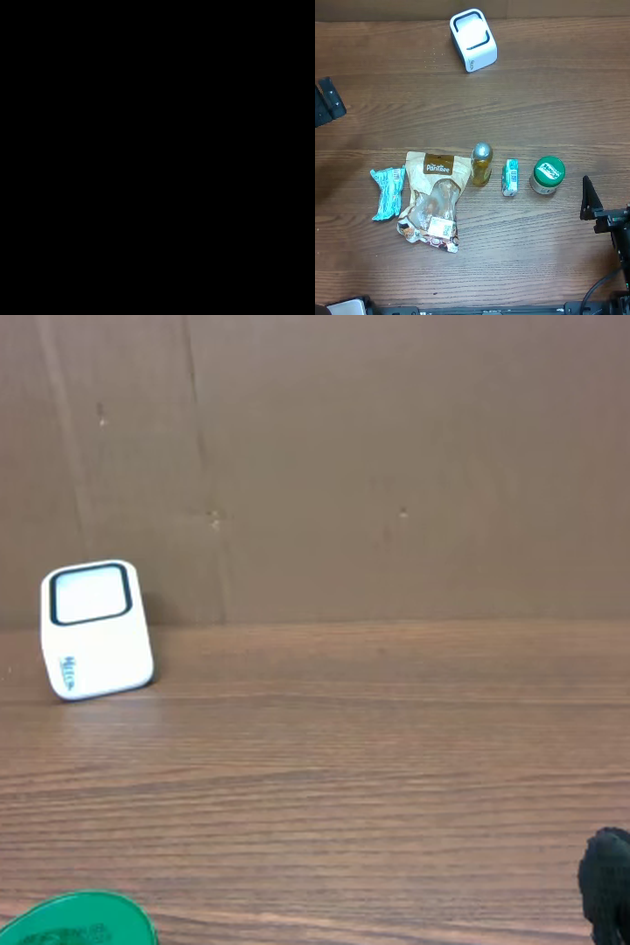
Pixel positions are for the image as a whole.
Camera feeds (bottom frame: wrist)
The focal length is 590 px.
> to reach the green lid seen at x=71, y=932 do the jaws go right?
No
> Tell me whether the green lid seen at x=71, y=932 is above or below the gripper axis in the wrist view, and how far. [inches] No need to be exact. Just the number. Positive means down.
4
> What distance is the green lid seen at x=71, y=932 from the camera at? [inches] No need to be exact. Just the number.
8
